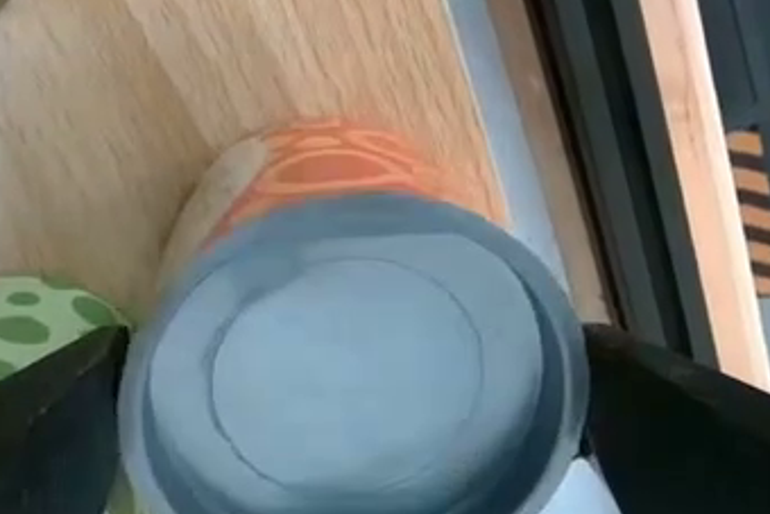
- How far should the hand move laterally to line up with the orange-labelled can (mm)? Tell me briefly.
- 2 mm left to line up with the orange-labelled can.
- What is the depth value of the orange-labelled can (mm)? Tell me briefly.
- About 110 mm from the camera.
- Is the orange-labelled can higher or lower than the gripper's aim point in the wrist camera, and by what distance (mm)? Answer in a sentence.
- The orange-labelled can is 2 mm down.
